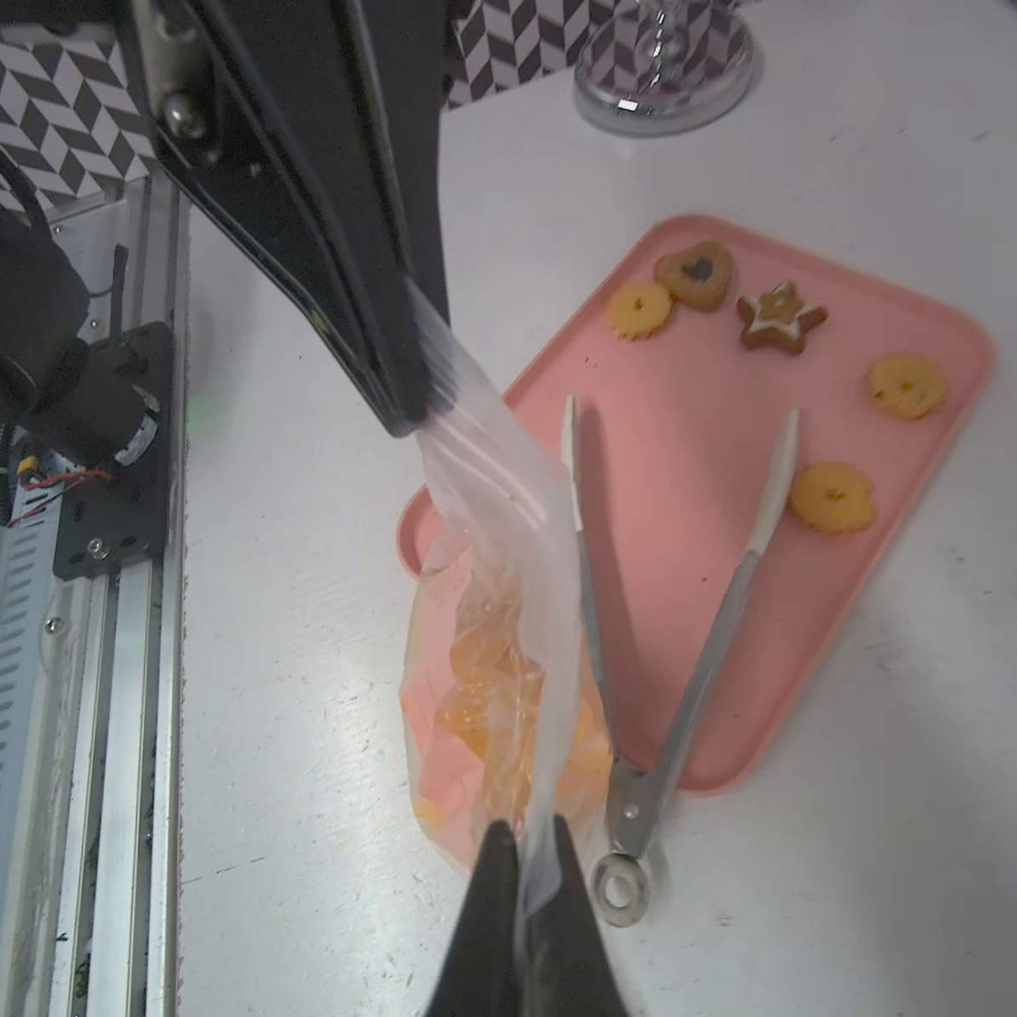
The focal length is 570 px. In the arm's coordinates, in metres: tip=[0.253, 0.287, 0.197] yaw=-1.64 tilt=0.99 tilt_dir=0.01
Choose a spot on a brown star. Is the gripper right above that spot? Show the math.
Brown star: pixel (783, 310)
Going straight down, the gripper lands at: (546, 872)
Offset right in the picture ≈ 0.157 m
Offset up in the picture ≈ 0.278 m
Picture right, in the arm's axes = (cos(yaw), sin(yaw)) = (cos(-1.64), sin(-1.64)) = (-0.069, -0.998)
Picture up, in the arm's axes = (-sin(yaw), cos(yaw)) = (0.998, -0.069)
Move = offset right × picture right + offset up × picture up = 0.157 × (-0.069, -0.998) + 0.278 × (0.998, -0.069) = (0.267, -0.176) m
Target = tip + move = (0.253, 0.287) + (0.267, -0.176) = (0.520, 0.111) m
Length of the move = √(0.267² + (-0.176)²) = 0.320 m
Lined up (within 0.02 m)? 0.320 ≥ 0.02, so no
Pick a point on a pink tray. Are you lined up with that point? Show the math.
Pink tray: pixel (869, 564)
Going straight down, the gripper lands at: (546, 872)
Offset right in the picture ≈ 0.166 m
Offset up in the picture ≈ 0.126 m
Picture right, in the arm's axes = (cos(yaw), sin(yaw)) = (cos(-1.64), sin(-1.64)) = (-0.069, -0.998)
Picture up, in the arm's axes = (-sin(yaw), cos(yaw)) = (0.998, -0.069)
Move = offset right × picture right + offset up × picture up = 0.166 × (-0.069, -0.998) + 0.126 × (0.998, -0.069) = (0.114, -0.174) m
Target = tip + move = (0.253, 0.287) + (0.114, -0.174) = (0.367, 0.113) m
Length of the move = √(0.114² + (-0.174)²) = 0.208 m
Lined up (within 0.02 m)? 0.208 ≥ 0.02, so no
